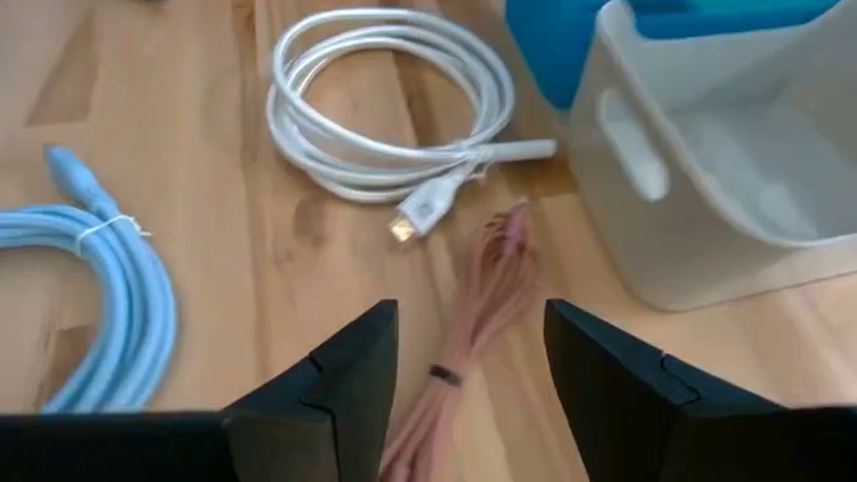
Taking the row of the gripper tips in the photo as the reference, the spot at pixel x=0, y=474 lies below it.
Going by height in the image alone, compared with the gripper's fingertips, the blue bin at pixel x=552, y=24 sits higher.
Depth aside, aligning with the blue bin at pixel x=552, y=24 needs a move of 57 millimetres right and 86 millimetres up.
